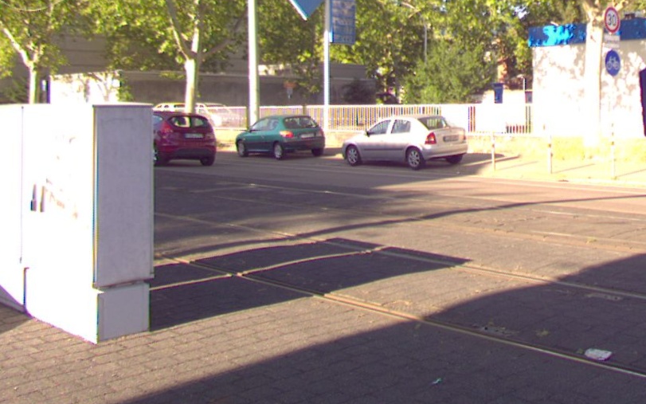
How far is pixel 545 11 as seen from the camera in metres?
57.2

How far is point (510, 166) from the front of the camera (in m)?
20.7

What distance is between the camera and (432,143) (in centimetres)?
2091

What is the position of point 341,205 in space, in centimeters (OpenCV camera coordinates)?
(29, 4, 1181)

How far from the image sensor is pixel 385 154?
22.1 m

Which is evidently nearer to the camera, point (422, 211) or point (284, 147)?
point (422, 211)

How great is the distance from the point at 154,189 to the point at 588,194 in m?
9.89

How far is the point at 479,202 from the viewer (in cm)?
1165

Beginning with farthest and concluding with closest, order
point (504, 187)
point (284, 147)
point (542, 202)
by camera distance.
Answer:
point (284, 147) > point (504, 187) > point (542, 202)

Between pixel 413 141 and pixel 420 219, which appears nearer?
pixel 420 219

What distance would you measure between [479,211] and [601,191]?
200 inches

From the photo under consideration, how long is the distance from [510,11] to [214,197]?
4735 cm

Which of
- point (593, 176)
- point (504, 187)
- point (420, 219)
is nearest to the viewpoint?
point (420, 219)

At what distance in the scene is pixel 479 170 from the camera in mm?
20542

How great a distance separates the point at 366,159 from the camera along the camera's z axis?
23.1 meters

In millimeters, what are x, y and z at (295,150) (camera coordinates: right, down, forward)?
(-821, -1643, 26293)

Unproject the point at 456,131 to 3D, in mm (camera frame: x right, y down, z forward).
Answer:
(3617, -1815, 21286)

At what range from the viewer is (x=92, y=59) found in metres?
72.5

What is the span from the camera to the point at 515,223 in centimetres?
930

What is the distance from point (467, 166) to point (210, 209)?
1143cm

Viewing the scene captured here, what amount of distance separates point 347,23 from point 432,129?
480 inches

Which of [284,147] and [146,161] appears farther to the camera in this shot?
[284,147]

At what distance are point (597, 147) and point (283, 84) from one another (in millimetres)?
34931
